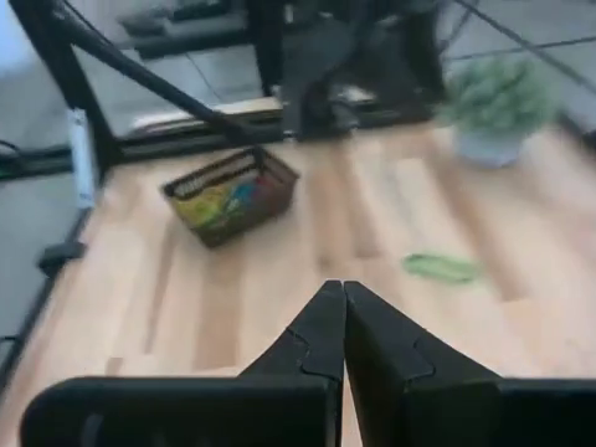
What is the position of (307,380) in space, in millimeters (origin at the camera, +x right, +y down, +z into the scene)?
(1, 14, 36)

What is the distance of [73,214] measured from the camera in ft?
1.971

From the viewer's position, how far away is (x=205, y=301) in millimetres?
449

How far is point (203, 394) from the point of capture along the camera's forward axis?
35mm

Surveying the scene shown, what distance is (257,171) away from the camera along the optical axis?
0.585m

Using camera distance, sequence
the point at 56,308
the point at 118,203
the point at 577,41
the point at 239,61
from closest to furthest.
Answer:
the point at 56,308
the point at 118,203
the point at 239,61
the point at 577,41

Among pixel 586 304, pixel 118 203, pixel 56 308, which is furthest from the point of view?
pixel 118 203

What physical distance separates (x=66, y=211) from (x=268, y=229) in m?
0.322

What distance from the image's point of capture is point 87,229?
0.571 m

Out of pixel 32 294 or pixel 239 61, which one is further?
pixel 239 61

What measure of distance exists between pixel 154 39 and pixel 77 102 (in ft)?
1.565

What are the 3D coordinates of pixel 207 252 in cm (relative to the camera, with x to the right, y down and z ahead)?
(-11.2, 3.6, 50.4)

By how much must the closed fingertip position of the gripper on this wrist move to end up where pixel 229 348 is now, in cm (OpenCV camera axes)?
(-8.1, 10.5, 29.2)

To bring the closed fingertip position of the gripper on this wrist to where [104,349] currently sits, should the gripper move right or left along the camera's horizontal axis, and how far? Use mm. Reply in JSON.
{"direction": "left", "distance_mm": 212}

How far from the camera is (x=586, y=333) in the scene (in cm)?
36.2

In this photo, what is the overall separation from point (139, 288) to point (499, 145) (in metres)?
0.485

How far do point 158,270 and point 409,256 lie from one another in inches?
11.81

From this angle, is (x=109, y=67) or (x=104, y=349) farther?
(x=109, y=67)

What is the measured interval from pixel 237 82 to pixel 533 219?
2.728ft

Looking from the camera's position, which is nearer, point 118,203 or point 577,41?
point 118,203

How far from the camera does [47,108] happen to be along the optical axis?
258.5 cm

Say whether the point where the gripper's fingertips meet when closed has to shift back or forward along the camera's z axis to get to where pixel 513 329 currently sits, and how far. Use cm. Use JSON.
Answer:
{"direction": "forward", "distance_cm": 26.6}

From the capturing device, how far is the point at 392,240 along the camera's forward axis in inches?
18.96

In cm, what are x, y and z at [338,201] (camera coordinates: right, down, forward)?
(5.5, -2.9, 54.9)

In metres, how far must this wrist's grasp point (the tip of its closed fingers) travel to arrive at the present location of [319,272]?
0.353

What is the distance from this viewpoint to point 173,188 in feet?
1.757

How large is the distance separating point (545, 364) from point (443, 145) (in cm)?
36.3
